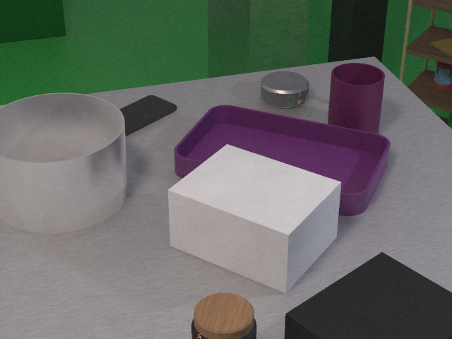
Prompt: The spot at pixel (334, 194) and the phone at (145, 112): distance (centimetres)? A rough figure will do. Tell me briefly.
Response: approx 46 centimeters

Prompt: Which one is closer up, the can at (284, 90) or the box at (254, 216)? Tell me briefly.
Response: Should be the box.

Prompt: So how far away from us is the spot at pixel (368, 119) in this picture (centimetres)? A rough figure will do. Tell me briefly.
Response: Somewhere near 135 centimeters.

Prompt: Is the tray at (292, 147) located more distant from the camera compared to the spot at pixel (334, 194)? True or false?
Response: true

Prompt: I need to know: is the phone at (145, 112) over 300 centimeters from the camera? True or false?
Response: false

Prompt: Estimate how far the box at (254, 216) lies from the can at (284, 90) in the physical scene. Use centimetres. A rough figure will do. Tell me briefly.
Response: roughly 46 centimeters

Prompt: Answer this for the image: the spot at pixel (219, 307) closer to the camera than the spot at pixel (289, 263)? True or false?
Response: true

